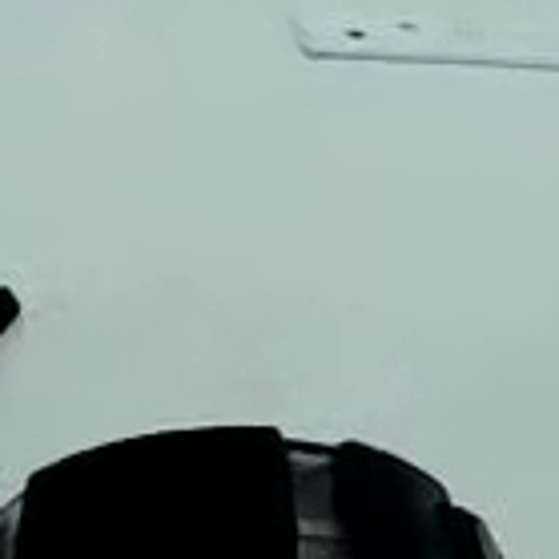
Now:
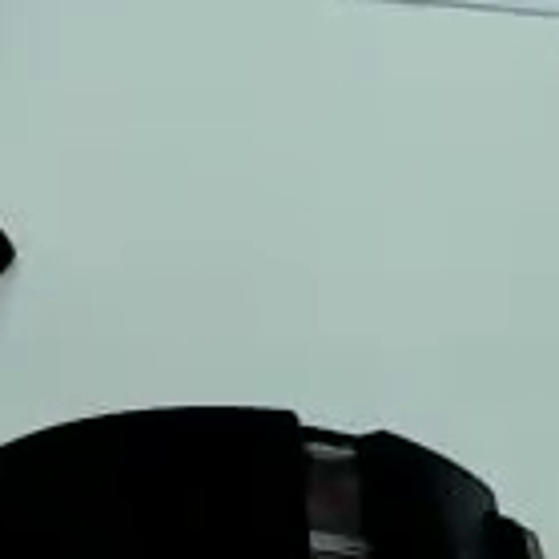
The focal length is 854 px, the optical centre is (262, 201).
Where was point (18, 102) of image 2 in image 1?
[14, 163]
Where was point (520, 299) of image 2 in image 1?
[493, 334]
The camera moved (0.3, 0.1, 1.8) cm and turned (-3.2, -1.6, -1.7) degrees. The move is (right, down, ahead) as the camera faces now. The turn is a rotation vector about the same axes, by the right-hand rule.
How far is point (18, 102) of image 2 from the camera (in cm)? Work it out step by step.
Match in image 1: (14, 163)
Lens distortion: too large to triangulate
Depth by eye ≈ 29.0 cm
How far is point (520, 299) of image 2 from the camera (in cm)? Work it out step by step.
Match in image 1: (493, 334)
Lens distortion: too large to triangulate
Depth by eye ≈ 22.8 cm
